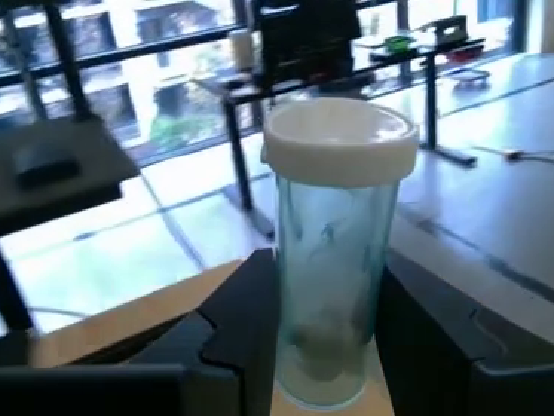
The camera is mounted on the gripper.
Q1. I'm trying to figure out how much farther back point [247, 204] is than point [54, 296]. Any idea? Don't use digits.
A1. fifty-two centimetres

Q2. How far does the camera sit from point [144, 314]? Don't use digits.
A2. seventy-five centimetres

Q3. Say the depth of point [43, 219]. Don't use digits.
A3. eighty-eight centimetres

Q4. Is the distance from the camera to point [248, 60] smaller than the distance from the camera to point [486, 250]? Answer yes or no.
A4. no

Q5. Distance of point [279, 149] from the lens? Don't use digits.
A5. eight centimetres

Q6. Using depth, how far is point [248, 60] from point [279, 149]? Don't use digits.
A6. two hundred sixty-seven centimetres

Q7. Q: distance between point [247, 204] and point [54, 296]? Don't use digits.
A7. one hundred fifteen centimetres

